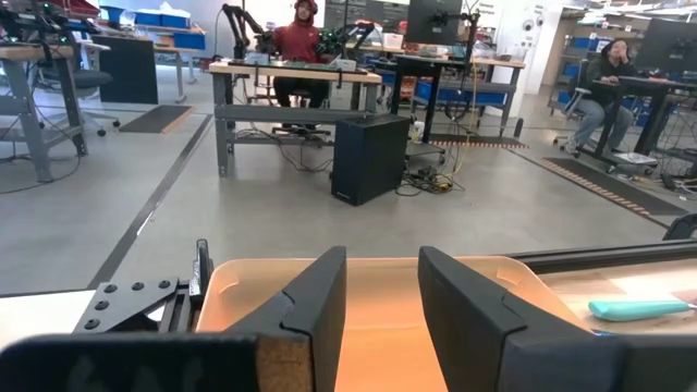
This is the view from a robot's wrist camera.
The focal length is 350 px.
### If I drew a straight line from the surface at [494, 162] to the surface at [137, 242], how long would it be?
around 323.0 centimeters

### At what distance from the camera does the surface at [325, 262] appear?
around 9.1 centimeters

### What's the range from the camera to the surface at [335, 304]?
around 8.1 centimeters

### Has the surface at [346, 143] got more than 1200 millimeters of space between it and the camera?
yes

